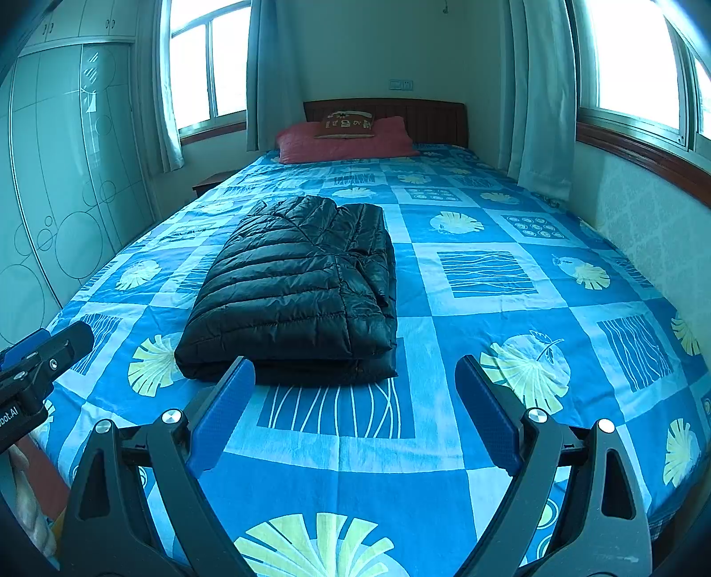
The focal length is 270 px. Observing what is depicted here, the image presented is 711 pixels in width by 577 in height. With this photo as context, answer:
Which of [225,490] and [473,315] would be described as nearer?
[225,490]

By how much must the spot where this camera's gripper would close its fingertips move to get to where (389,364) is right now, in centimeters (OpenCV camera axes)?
(3.3, 4.4, 14.9)

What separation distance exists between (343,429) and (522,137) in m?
1.018

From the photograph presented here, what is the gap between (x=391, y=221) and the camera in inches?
25.07

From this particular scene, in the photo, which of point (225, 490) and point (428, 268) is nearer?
point (225, 490)

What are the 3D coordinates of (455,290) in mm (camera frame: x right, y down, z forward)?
(157, 4, 414)

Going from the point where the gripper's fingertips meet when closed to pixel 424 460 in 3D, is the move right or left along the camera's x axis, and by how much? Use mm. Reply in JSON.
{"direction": "right", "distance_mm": 60}

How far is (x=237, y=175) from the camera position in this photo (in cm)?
125.8

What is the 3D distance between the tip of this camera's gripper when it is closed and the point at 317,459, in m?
0.148

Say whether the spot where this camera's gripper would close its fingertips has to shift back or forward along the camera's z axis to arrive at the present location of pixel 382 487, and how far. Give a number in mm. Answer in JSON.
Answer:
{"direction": "forward", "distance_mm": 57}

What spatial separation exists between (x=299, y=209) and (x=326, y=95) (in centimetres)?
163.6

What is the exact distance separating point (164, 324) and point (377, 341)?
344 millimetres

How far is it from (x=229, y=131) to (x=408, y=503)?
7.509ft

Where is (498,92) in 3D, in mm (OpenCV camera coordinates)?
(713, -980, 971)

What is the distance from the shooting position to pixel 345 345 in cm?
24.1

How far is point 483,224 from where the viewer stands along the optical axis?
613mm

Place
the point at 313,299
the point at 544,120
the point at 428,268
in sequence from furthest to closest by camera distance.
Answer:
1. the point at 544,120
2. the point at 428,268
3. the point at 313,299

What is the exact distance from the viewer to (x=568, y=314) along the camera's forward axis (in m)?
0.337

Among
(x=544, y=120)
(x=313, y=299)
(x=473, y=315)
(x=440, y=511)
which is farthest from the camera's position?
(x=544, y=120)

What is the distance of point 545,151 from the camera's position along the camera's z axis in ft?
1.970

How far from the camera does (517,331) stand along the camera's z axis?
1.079ft

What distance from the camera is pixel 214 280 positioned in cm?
32.2

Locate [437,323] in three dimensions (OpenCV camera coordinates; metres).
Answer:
(0.110, 0.048, 0.359)

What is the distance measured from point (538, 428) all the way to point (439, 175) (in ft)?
3.700

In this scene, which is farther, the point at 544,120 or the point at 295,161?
the point at 295,161

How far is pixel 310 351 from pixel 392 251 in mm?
215

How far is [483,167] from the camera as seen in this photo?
120.3cm
